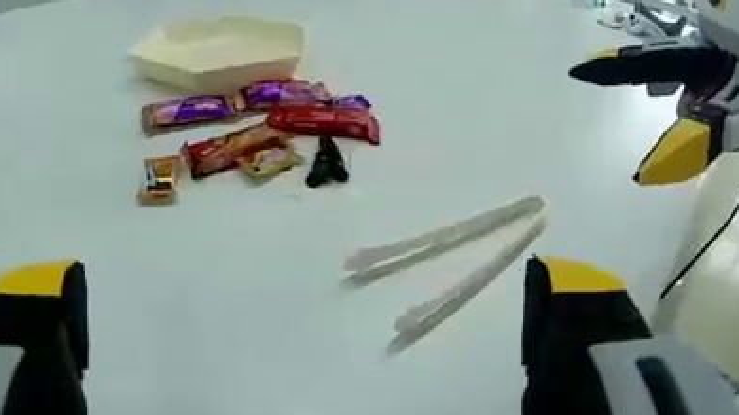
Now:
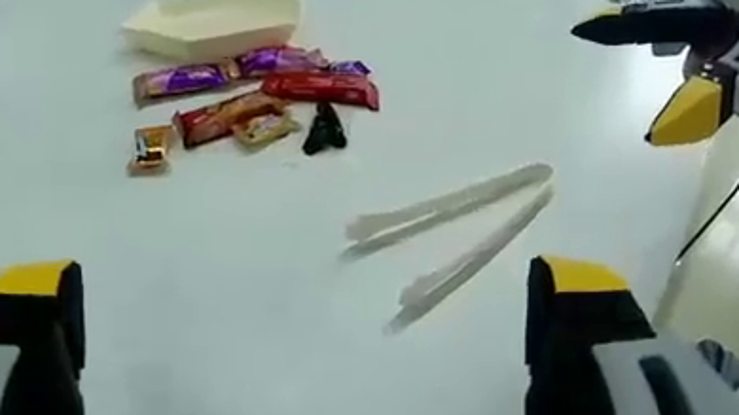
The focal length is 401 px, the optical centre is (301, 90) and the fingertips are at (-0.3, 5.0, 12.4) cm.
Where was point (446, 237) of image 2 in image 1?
[441, 268]
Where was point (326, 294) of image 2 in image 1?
[325, 320]
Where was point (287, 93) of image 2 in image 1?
[290, 127]
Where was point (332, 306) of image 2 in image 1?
[331, 331]
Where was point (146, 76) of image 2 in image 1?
[155, 107]
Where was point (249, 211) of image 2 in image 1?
[254, 241]
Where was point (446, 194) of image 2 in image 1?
[442, 226]
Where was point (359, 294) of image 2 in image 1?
[357, 321]
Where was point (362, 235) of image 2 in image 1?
[361, 266]
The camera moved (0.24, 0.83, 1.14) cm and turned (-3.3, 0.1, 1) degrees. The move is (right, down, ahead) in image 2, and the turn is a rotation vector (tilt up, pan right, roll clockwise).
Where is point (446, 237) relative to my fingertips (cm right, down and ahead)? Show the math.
Match in image 1: (441, 268)
Lens distortion: too large to triangulate
Estimated depth ~ 18.8 cm
Right of the camera ~ 7.5 cm
Down from the camera ~ 7.6 cm
Offset = (right, down, depth) - fingertips = (7.5, 7.6, 18.8) - (-0.3, 5.0, 12.4) = (7.8, 2.6, 6.4) cm
Between the fingers? no
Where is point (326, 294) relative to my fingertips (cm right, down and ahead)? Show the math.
Match in image 1: (325, 320)
Lens distortion: too large to triangulate
Estimated depth ~ 16.0 cm
Right of the camera ~ 1.1 cm
Down from the camera ~ 9.0 cm
Offset = (right, down, depth) - fingertips = (1.1, 9.0, 16.0) - (-0.3, 5.0, 12.4) = (1.4, 4.0, 3.6) cm
Between the fingers? no
